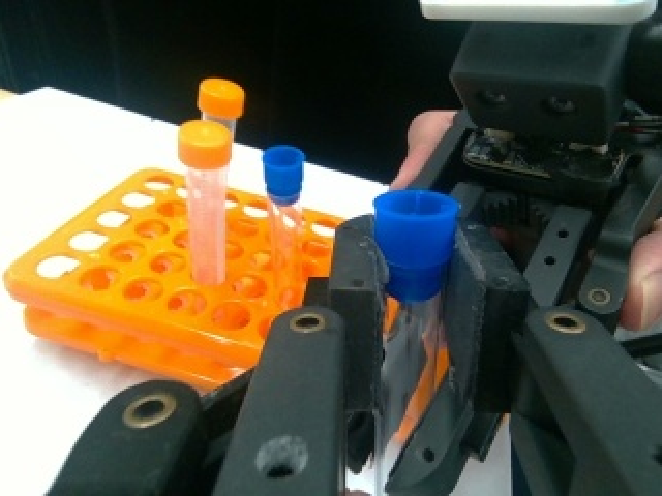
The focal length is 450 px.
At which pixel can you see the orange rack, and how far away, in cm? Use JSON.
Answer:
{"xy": [110, 280], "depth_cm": 22.9}

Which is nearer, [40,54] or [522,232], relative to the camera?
[522,232]

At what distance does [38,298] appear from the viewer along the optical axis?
0.708 ft

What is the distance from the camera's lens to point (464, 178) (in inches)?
5.98

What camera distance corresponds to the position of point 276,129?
3.681 ft

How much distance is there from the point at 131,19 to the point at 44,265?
112.9cm

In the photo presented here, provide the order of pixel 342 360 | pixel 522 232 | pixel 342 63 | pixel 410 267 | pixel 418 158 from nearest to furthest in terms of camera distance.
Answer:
pixel 342 360, pixel 410 267, pixel 522 232, pixel 418 158, pixel 342 63

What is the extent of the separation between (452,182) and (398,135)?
2.898 ft

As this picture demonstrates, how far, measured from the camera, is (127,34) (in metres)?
1.18

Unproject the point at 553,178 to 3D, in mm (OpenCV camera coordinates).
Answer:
(65, -20, 126)

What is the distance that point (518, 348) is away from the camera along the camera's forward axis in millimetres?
74

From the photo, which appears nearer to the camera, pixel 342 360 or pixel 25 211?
pixel 342 360

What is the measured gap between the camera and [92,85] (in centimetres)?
130.9

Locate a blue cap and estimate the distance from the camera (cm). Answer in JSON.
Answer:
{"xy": [416, 238], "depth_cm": 9.4}

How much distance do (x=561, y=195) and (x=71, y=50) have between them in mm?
1467

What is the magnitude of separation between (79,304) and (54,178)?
19.9 cm

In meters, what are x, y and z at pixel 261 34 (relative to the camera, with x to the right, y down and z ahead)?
(-0.154, -0.482, 1.019)

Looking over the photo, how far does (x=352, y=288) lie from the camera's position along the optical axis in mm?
80

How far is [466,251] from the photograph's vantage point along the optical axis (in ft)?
0.30
